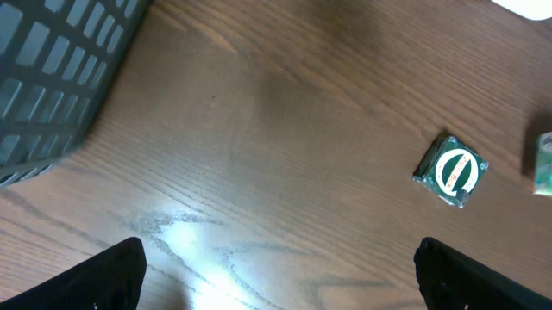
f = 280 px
The green packet at x=451, y=169 is on the left or the right of the end effector? Answer in JSON.
Answer: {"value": "right"}
